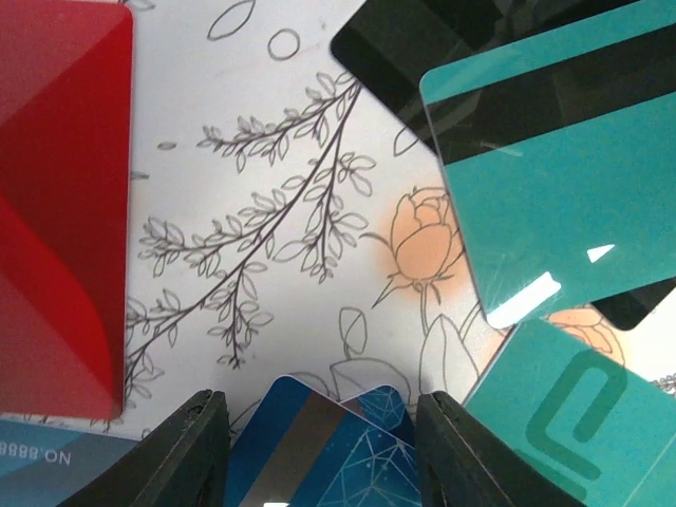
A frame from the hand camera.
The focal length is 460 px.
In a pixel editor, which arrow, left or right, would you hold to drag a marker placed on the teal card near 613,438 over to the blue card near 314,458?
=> Left.
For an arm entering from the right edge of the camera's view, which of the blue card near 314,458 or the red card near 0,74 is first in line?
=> The blue card.
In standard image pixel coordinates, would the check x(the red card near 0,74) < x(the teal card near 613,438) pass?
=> Yes.
